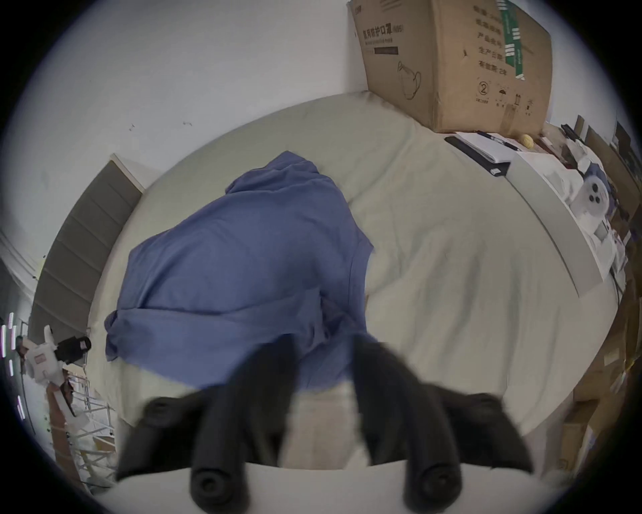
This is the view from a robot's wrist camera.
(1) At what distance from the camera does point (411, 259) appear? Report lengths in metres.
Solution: 0.209 m
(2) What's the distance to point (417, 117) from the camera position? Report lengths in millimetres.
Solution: 398 mm
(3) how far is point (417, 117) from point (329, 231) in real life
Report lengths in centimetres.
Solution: 46.8 cm
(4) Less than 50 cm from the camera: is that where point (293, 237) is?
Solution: Yes
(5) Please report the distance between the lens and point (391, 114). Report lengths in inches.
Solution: 17.2 in
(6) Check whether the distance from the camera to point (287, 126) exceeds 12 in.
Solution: Yes
